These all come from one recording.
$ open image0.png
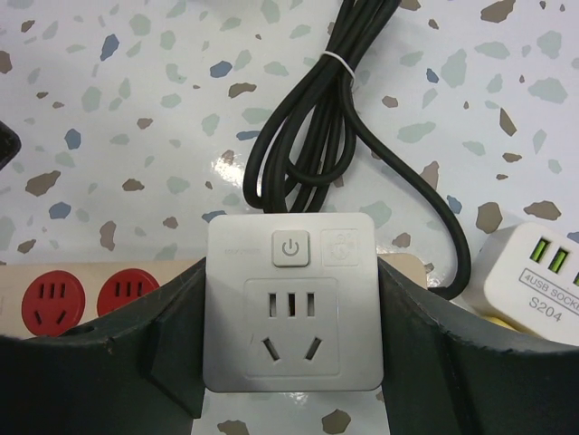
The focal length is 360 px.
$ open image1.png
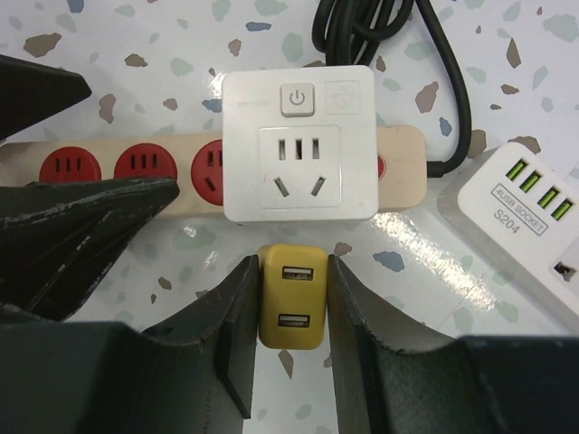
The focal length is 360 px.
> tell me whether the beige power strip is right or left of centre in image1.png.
right
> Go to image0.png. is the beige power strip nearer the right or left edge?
left
